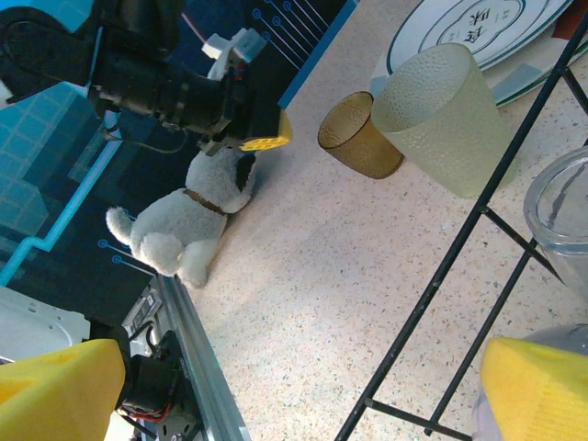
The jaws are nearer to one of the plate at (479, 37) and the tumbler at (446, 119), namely the tumbler.
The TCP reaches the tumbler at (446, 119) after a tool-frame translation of 9.8 cm to the right, 2.9 cm up and 17.5 cm forward.
